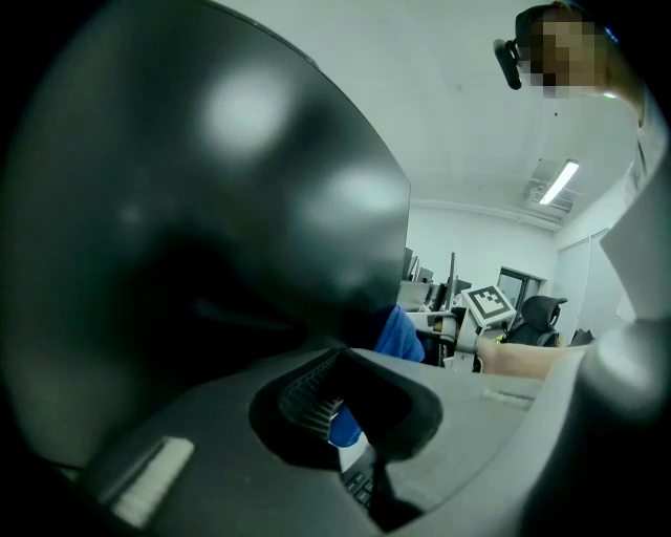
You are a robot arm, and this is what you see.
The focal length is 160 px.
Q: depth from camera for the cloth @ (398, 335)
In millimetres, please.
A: 184 mm
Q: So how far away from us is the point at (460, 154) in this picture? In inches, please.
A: 80.4 in
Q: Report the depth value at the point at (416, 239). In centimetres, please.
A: 345.5 cm
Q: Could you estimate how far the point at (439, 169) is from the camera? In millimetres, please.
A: 2635 mm
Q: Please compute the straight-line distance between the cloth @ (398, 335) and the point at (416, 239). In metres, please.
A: 3.820 m
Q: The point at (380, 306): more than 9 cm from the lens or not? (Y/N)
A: Y
